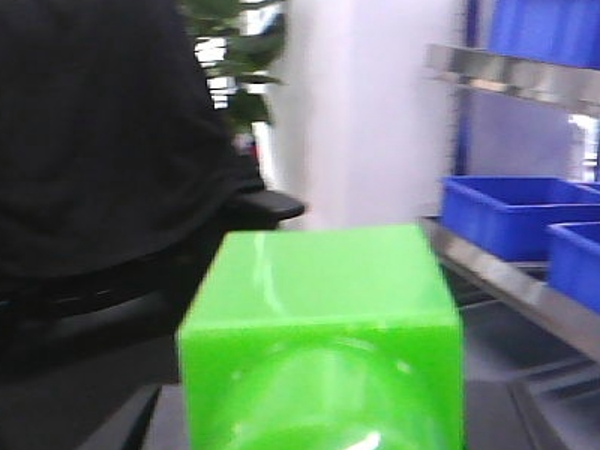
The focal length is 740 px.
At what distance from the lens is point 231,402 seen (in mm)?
84

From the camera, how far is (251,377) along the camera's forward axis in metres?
0.086

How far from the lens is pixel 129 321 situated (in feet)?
4.855

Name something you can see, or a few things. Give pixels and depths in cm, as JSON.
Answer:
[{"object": "green block", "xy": [315, 321], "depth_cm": 8.7}]

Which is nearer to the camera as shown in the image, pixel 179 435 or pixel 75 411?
pixel 179 435

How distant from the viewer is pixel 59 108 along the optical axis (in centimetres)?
136.7

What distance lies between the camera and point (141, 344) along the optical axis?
1388mm

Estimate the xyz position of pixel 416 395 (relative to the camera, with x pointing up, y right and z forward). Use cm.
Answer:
(-1.9, 1.3, 8.4)

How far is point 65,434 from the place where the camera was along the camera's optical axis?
1.151 metres

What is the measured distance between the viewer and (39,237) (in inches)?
52.99

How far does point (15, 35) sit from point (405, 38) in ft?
4.131

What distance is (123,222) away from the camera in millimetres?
1414

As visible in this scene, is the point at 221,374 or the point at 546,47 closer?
the point at 221,374

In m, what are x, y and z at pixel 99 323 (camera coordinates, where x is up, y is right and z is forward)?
(-0.190, -0.386, 1.472)

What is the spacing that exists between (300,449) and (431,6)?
2324 millimetres

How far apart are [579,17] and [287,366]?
179.0 cm
